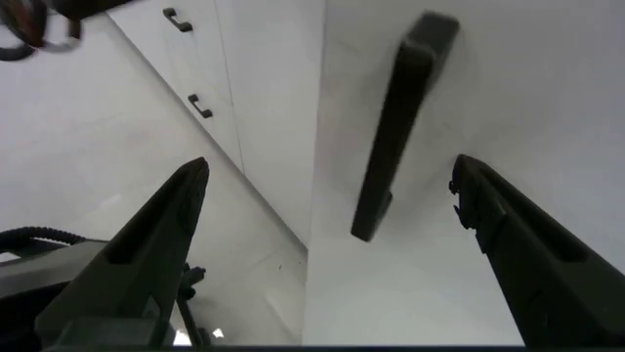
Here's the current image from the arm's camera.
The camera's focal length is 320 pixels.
<question>What is the true 3D distance from pixel column 128, row 84 to pixel column 270, row 70?</question>
<answer>959 mm</answer>
<question>which of pixel column 221, row 292 and pixel column 270, row 70 does the camera see from farther away</question>
<answer>Pixel column 221, row 292</answer>
<question>Is pixel column 165, row 70 further away from the camera than pixel column 294, row 17?</question>
<answer>Yes</answer>
<question>How far does the camera sit from pixel column 18, row 135?</question>
<answer>1033 mm</answer>
<question>Which of these two is further from the camera: pixel column 128, row 84, pixel column 80, row 255?</question>
<answer>Pixel column 128, row 84</answer>
<question>distance from pixel column 165, row 70 to pixel column 18, row 135?</question>
<answer>529 mm</answer>
